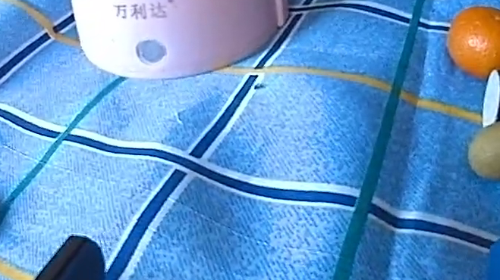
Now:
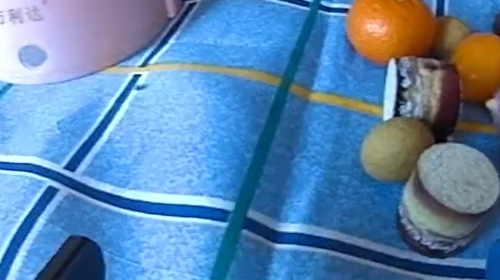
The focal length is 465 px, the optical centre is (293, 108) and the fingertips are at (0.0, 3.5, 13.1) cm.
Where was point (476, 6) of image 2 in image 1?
out of view
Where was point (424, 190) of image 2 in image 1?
out of view
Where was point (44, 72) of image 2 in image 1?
[160, 67]
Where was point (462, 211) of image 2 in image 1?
out of view
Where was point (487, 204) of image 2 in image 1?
out of view
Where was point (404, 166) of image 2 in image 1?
out of view
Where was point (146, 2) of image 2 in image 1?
[259, 9]
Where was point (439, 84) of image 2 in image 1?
out of view
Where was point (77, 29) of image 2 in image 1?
[195, 29]
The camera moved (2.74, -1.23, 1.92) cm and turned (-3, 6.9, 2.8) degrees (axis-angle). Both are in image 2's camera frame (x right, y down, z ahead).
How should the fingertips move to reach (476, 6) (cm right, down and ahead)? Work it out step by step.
In image 1: out of view, so can't triangulate
Depth by eye ≈ 28.4 cm
Right of the camera ≈ 12.1 cm
Down from the camera ≈ -6.7 cm
From the fingertips = (right, down, depth) - fingertips = (12.1, -6.7, 28.4) - (0.0, 3.5, 13.1) = (12.1, -10.2, 15.3) cm
If I closed now, would that point be between the fingertips? no
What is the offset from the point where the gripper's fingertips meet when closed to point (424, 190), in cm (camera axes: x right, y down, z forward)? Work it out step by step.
In image 1: out of view, so can't triangulate
Depth by eye ≈ 15.0 cm
Right of the camera ≈ 4.4 cm
Down from the camera ≈ 2.8 cm
From the fingertips = (right, down, depth) - fingertips = (4.4, 2.8, 15.0) - (0.0, 3.5, 13.1) = (4.4, -0.7, 1.9) cm
If I closed now, would that point be between the fingertips? no
